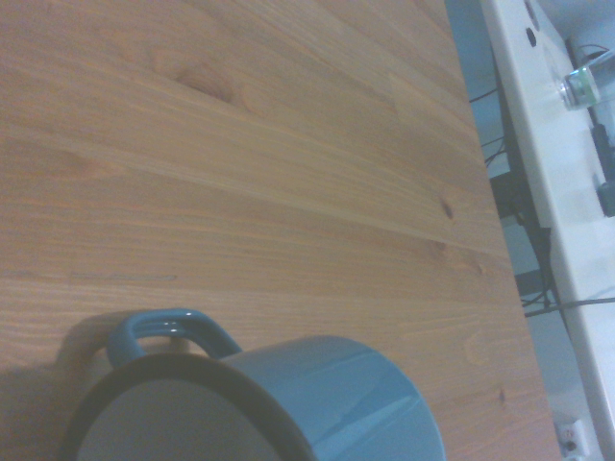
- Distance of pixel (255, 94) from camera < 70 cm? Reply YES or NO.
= YES
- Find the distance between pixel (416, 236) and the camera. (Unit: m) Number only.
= 0.402
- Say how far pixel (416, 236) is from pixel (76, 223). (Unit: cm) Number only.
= 25.8
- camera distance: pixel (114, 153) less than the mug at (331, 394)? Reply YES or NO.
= NO
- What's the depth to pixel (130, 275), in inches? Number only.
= 8.0
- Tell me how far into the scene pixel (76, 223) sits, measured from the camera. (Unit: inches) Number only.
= 7.6
